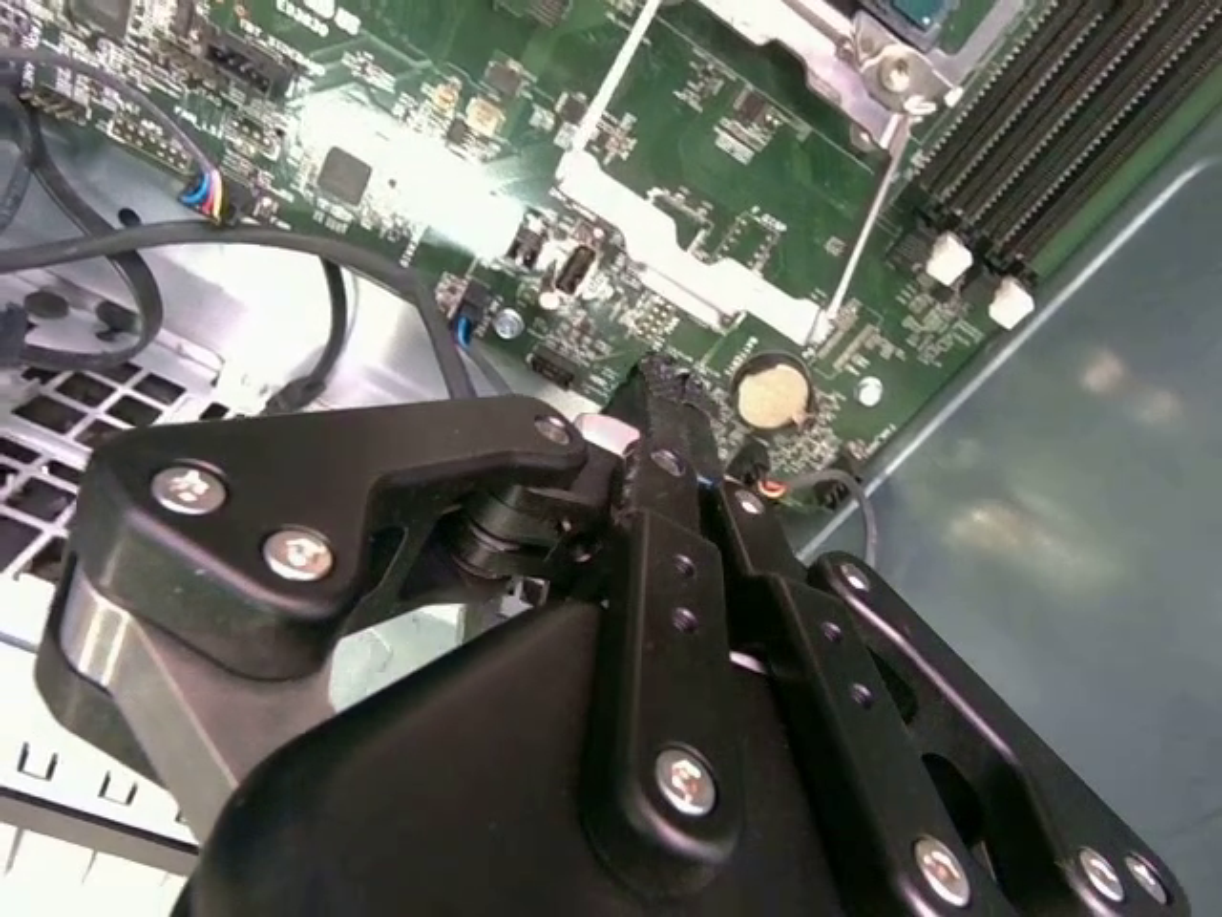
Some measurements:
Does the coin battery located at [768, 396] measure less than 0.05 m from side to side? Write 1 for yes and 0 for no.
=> 1
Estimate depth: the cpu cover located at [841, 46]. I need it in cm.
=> 15.8 cm
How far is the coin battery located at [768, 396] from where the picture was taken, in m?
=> 0.206 m
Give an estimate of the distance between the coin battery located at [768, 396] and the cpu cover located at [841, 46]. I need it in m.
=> 0.085 m
